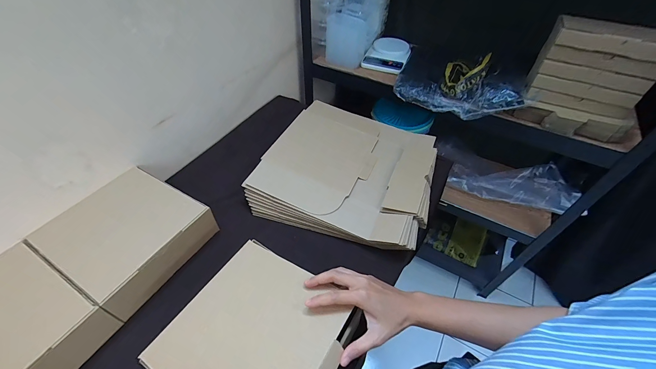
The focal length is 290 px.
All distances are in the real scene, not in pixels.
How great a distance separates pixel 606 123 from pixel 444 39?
59.1 cm

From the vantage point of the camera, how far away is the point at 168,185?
560 mm

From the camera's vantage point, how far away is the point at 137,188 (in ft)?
1.832

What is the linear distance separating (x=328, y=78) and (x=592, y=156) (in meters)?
0.740

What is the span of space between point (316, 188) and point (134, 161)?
14.98 inches

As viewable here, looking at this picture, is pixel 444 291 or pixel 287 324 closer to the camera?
pixel 287 324

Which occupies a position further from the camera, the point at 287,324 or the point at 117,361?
the point at 117,361

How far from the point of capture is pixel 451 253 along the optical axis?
1.251 meters

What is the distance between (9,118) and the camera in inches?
16.84

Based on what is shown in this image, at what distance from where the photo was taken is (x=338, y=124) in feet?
2.395

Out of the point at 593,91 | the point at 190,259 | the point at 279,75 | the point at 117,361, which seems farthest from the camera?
the point at 279,75

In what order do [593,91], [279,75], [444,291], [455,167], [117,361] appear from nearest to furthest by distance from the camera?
[117,361], [593,91], [279,75], [455,167], [444,291]

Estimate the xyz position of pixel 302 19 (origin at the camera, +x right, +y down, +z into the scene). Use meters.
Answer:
(-0.073, -0.471, 0.816)

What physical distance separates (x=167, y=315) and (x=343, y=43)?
0.809 metres

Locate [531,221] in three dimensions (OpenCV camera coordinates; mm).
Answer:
(691, 125, 972)

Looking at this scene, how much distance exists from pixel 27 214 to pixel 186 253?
253 mm

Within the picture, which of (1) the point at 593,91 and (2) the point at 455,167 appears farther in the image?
(2) the point at 455,167

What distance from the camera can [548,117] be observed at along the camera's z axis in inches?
27.18

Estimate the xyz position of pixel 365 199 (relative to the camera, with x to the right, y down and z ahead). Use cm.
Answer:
(7.7, 3.1, 59.6)

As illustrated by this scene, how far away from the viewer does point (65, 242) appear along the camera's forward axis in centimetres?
47.7

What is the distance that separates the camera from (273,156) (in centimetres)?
60.4

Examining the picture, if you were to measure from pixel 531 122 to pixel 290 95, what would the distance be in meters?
0.686

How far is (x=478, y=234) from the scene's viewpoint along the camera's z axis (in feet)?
4.484
